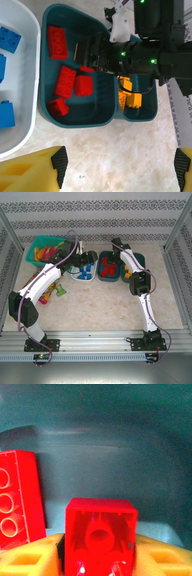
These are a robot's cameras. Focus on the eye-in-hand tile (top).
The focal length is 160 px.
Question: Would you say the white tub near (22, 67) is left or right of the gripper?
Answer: Looks like left.

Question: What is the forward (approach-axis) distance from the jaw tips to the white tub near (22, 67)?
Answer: That'd be 215 mm.

